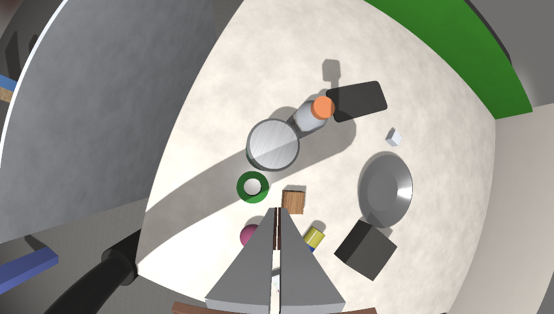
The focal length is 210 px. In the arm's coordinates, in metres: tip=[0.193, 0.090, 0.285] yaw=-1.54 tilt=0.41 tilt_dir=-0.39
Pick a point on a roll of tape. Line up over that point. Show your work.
Roll of tape: pixel (259, 194)
Spot straight below the gripper: (258, 188)
Error right in the picture ≈ 0.002 m
Error up in the picture ≈ -0.009 m
Picture right, in the arm's axes = (cos(yaw), sin(yaw)) = (cos(-1.54), sin(-1.54)) = (0.031, -1.000)
Picture up, in the arm's axes = (-sin(yaw), cos(yaw)) = (1.000, 0.031)
Move = error right × picture right + error up × picture up = 0.002 × (0.031, -1.000) + (-0.009) × (1.000, 0.031) = (-0.009, -0.002) m
Goal = tip + move = (0.193, 0.090) + (-0.009, -0.002) = (0.184, 0.088) m
Distance to move = √((-0.009)² + (-0.002)²) = 0.009 m
Lined up before moving (within 0.02 m)? 0.009 < 0.02, so yes
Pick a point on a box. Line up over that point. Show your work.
Box: pixel (366, 250)
Spot straight below the gripper: (258, 188)
Error right in the picture ≈ 0.206 m
Error up in the picture ≈ -0.119 m
Picture right, in the arm's axes = (cos(yaw), sin(yaw)) = (cos(-1.54), sin(-1.54)) = (0.031, -1.000)
Picture up, in the arm's axes = (-sin(yaw), cos(yaw)) = (1.000, 0.031)
Move = error right × picture right + error up × picture up = 0.206 × (0.031, -1.000) + (-0.119) × (1.000, 0.031) = (-0.113, -0.210) m
Goal = tip + move = (0.193, 0.090) + (-0.113, -0.210) = (0.080, -0.120) m
Distance to move = √((-0.113)² + (-0.210)²) = 0.238 m
Lined up before moving (within 0.02 m)? 0.238 ≥ 0.02, so no
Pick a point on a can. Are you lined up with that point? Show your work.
Can: pixel (272, 145)
Spot straight below the gripper: (258, 188)
Error right in the picture ≈ 0.009 m
Error up in the picture ≈ 0.069 m
Picture right, in the arm's axes = (cos(yaw), sin(yaw)) = (cos(-1.54), sin(-1.54)) = (0.031, -1.000)
Picture up, in the arm's axes = (-sin(yaw), cos(yaw)) = (1.000, 0.031)
Move = error right × picture right + error up × picture up = 0.009 × (0.031, -1.000) + 0.069 × (1.000, 0.031) = (0.069, -0.007) m
Goal = tip + move = (0.193, 0.090) + (0.069, -0.007) = (0.262, 0.083) m
Distance to move = √(0.069² + (-0.007)²) = 0.069 m
Lined up (within 0.02 m)? 0.069 ≥ 0.02, so no
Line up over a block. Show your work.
Block: pixel (293, 201)
Spot straight below the gripper: (258, 188)
Error right in the picture ≈ 0.061 m
Error up in the picture ≈ -0.020 m
Picture right, in the arm's axes = (cos(yaw), sin(yaw)) = (cos(-1.54), sin(-1.54)) = (0.031, -1.000)
Picture up, in the arm's axes = (-sin(yaw), cos(yaw)) = (1.000, 0.031)
Move = error right × picture right + error up × picture up = 0.061 × (0.031, -1.000) + (-0.020) × (1.000, 0.031) = (-0.018, -0.062) m
Goal = tip + move = (0.193, 0.090) + (-0.018, -0.062) = (0.175, 0.028) m
Distance to move = √((-0.018)² + (-0.062)²) = 0.065 m
Lined up before moving (within 0.02 m)? 0.065 ≥ 0.02, so no
